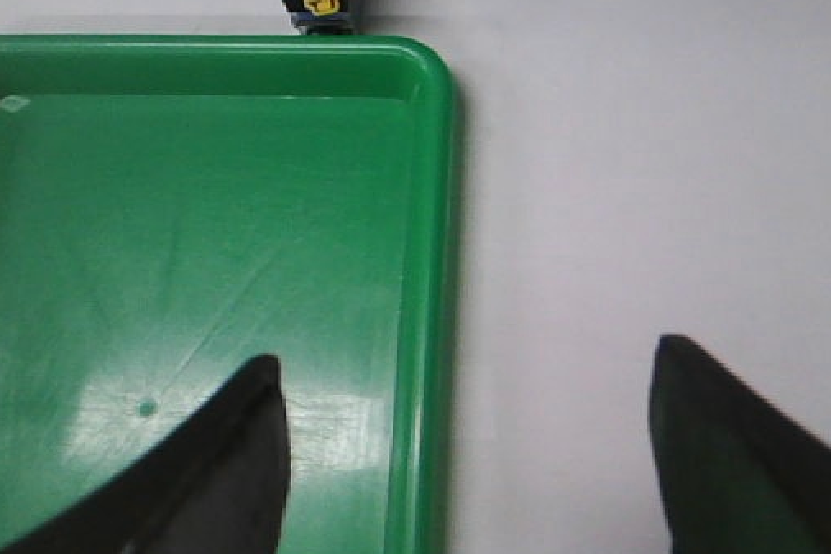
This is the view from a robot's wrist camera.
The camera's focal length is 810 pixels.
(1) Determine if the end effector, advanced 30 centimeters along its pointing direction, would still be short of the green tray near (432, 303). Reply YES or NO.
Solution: NO
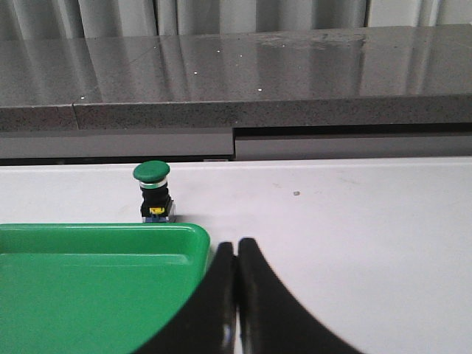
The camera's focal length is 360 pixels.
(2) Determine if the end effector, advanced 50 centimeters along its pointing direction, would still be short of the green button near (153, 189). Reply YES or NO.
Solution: NO
